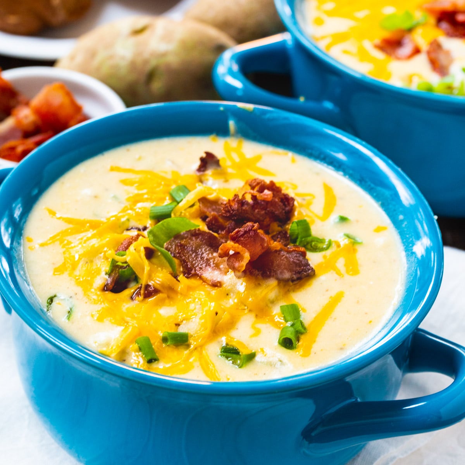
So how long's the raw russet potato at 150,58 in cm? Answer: About 8.5 cm.
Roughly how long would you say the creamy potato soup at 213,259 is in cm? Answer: About 11.5 cm.
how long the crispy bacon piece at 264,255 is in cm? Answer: About 2.8 cm.
